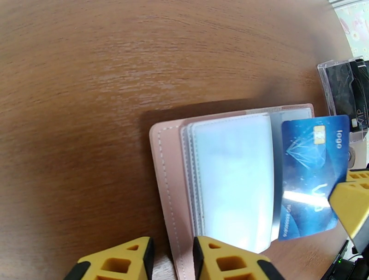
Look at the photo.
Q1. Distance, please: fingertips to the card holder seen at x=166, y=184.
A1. About 31 mm

